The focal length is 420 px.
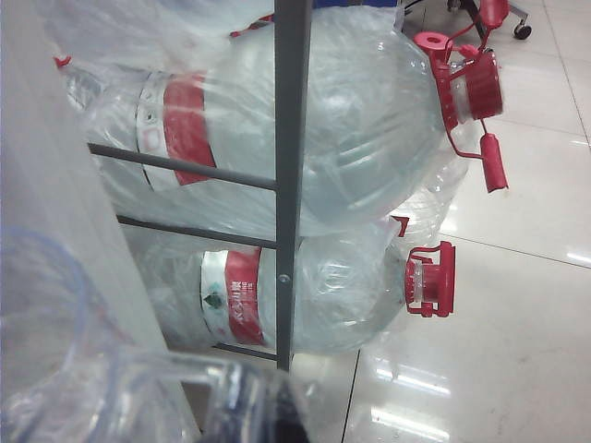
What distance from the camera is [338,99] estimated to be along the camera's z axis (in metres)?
0.378

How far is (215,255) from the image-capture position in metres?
0.649

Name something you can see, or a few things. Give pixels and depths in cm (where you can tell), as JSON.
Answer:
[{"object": "grey metal rack", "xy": [291, 174], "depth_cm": 34.9}, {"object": "glossy tiled floor", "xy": [516, 351], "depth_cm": 85.0}, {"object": "mug", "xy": [83, 368]}]

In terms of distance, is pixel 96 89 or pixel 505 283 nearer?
pixel 96 89

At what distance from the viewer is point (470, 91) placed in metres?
0.402

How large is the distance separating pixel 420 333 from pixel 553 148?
828mm

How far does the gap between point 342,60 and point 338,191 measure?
0.121 meters

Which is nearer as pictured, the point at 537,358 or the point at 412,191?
the point at 412,191

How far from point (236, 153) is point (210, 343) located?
0.400 metres

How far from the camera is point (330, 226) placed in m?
0.456

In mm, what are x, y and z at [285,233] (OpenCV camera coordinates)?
(-17, 11, 405)

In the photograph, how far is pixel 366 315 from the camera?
602 millimetres

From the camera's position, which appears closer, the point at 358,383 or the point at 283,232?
the point at 283,232

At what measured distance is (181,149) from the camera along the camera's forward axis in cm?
44.0

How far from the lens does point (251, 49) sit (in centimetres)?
42.3

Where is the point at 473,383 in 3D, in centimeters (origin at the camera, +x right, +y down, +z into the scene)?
(32.3, 30.6, 80.1)

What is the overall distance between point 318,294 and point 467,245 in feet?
1.892

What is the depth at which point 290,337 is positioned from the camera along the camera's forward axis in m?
0.560
